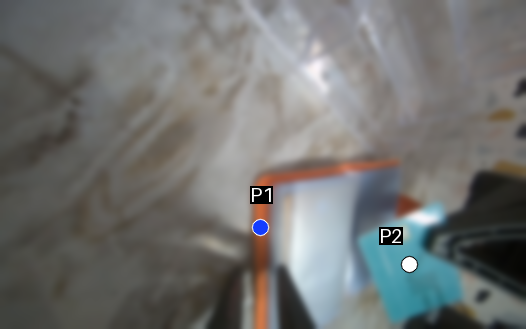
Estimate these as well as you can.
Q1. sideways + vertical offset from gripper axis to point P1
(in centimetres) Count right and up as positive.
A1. 0.1, 2.0

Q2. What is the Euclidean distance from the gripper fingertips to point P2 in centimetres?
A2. 11.1

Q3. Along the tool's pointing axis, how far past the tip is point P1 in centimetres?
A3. 1.4

